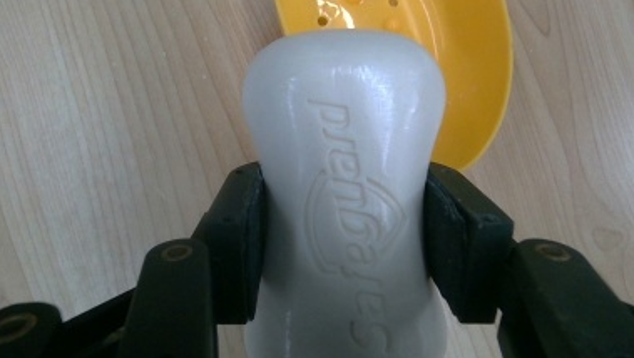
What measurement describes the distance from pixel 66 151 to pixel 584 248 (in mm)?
250

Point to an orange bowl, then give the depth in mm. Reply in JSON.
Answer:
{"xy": [452, 47], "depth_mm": 145}

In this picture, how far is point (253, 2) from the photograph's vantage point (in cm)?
17.2

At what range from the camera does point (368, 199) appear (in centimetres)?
7.6

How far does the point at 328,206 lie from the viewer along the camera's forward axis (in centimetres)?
7.6

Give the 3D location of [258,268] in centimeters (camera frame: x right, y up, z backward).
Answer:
(-1.3, -2.0, -8.1)

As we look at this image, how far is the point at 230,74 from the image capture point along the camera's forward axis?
0.171 m

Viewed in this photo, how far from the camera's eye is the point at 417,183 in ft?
0.272

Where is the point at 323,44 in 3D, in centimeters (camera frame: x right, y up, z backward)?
(0.1, 2.9, -7.7)

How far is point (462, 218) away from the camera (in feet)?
0.243

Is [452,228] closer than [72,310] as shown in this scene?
Yes

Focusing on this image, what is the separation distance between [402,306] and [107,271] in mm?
144

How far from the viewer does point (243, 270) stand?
7.1 cm

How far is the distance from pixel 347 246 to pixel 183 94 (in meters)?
0.128

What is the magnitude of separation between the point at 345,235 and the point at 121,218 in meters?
0.132

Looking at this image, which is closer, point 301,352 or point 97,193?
point 301,352

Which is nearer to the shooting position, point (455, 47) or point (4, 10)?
point (455, 47)

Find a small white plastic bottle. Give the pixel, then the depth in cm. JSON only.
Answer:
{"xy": [343, 198], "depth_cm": 7.6}

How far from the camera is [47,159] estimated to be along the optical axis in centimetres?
16.5
